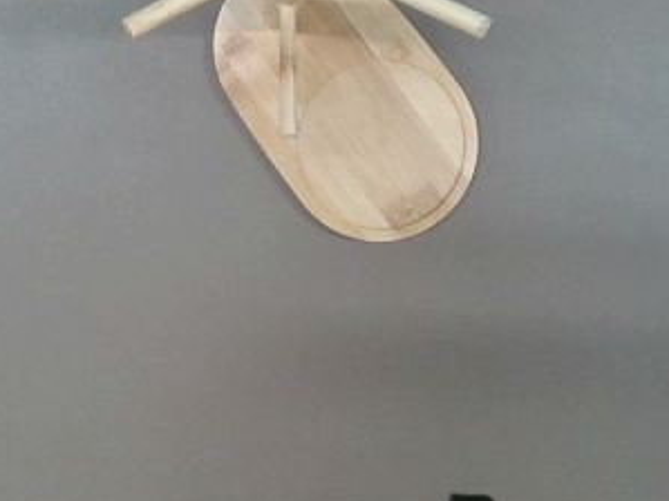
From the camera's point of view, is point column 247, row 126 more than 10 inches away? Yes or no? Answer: Yes
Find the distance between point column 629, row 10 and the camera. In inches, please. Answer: 25.0 inches, roughly.
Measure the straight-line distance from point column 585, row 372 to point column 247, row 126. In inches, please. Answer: About 12.1 inches, straight-line.
